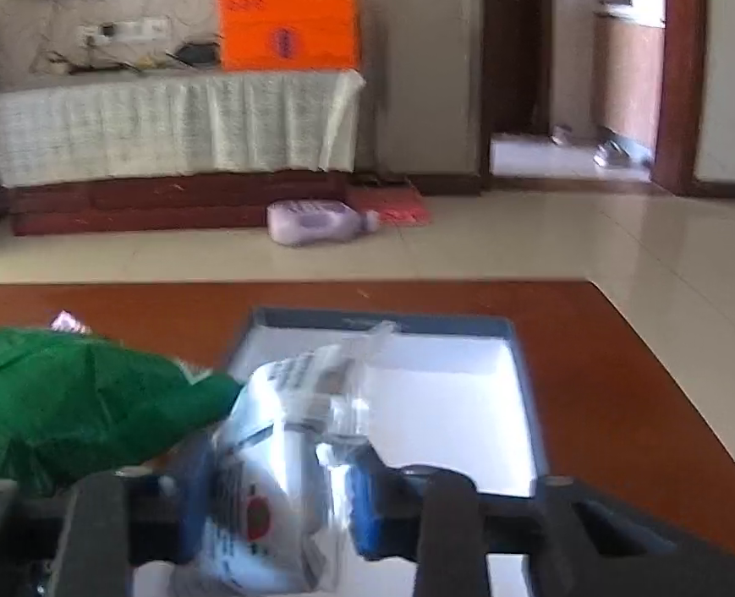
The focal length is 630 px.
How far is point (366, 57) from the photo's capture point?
2.13 meters

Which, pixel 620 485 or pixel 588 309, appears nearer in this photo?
pixel 620 485

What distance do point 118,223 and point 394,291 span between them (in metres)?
1.68

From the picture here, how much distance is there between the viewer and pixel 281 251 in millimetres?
1828

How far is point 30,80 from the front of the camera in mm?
2071

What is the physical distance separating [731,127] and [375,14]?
5.343 ft

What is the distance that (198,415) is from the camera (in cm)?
18.4

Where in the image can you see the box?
(379,325)

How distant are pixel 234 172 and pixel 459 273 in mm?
774

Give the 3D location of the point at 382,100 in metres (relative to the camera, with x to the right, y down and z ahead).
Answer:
(0.068, -0.721, 2.205)

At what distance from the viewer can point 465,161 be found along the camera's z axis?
2.34m

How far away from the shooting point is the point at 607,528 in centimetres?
8.1

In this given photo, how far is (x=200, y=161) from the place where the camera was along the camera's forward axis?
187.7 centimetres

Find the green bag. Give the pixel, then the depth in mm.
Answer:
[59, 413], 156 mm

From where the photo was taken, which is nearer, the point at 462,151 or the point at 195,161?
the point at 195,161

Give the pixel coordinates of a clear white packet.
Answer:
(278,447)

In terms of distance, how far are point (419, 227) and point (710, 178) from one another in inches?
57.75

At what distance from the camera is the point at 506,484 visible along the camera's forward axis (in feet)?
1.02

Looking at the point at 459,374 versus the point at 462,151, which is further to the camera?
the point at 462,151

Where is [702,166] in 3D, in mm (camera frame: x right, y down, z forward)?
(1494, -566, 2428)
